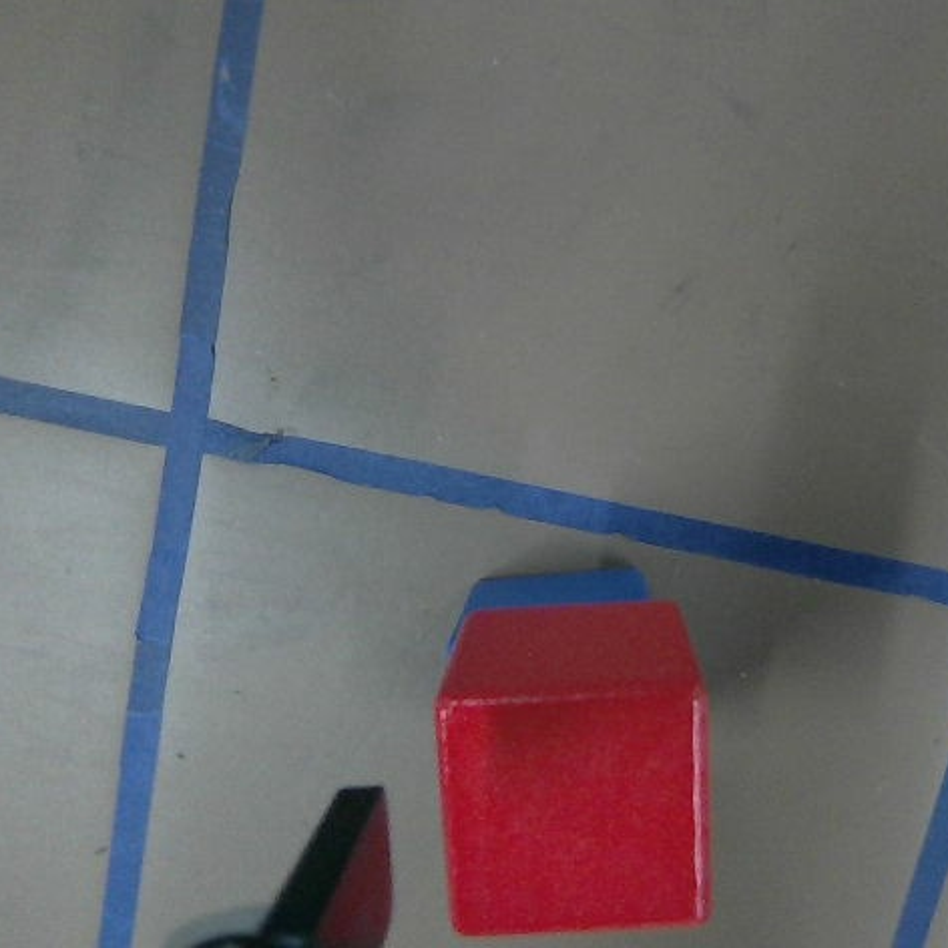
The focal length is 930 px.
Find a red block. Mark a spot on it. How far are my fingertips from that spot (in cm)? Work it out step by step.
Where the fingertips would meet: pixel (665, 802), depth ≈ 16.0 cm
Red block: pixel (573, 707), depth ≈ 16.6 cm
Ahead = object depth - fingertip depth = 16.6 - 16.0 = 0.6 cm
Right of the fingertips ≈ -1.6 cm
Down from the fingertips ≈ -1.5 cm
Distance = √(ahead² + right² + down²) = √(0.6² + (-1.6)² + (-1.5)²) = 2.3 cm
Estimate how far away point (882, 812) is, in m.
0.277
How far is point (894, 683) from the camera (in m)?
0.270
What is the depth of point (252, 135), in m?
0.241
